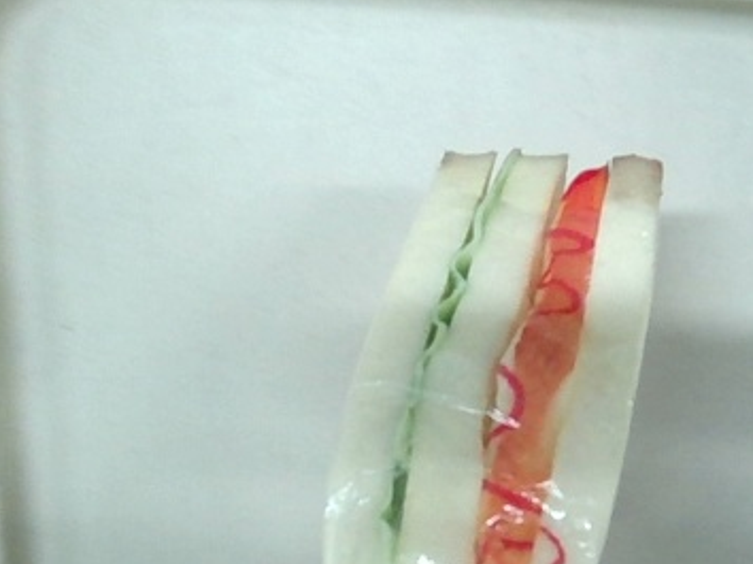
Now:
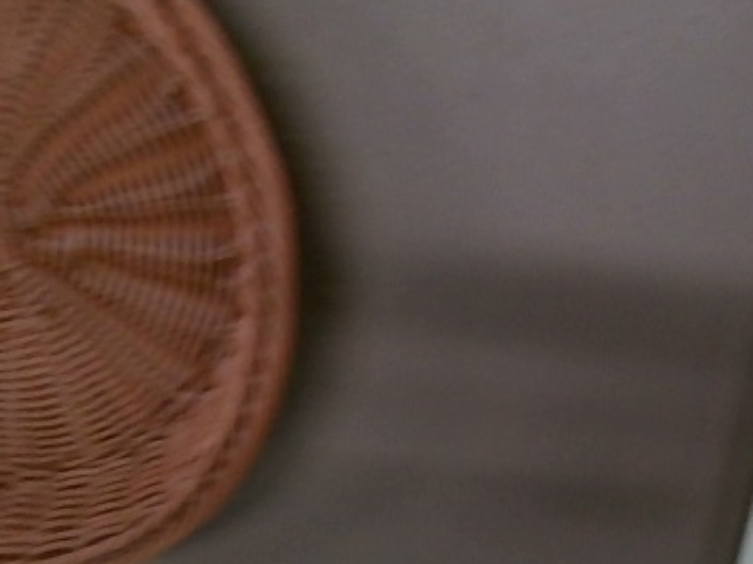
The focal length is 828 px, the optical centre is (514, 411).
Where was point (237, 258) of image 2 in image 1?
out of view
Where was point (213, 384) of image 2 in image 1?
out of view
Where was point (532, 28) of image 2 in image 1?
out of view
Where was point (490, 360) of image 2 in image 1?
out of view
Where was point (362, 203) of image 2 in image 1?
out of view
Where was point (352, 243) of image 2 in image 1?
out of view
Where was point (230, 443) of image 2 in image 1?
out of view
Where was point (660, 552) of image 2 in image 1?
out of view
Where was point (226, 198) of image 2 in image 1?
out of view
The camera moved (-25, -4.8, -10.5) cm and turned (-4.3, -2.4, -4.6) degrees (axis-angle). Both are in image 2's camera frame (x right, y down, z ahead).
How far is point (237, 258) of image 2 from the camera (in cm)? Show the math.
Match in image 1: out of view, so can't triangulate
Estimated depth ≈ 33.5 cm
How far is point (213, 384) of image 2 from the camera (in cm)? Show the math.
Match in image 1: out of view, so can't triangulate
Estimated depth ≈ 34.8 cm
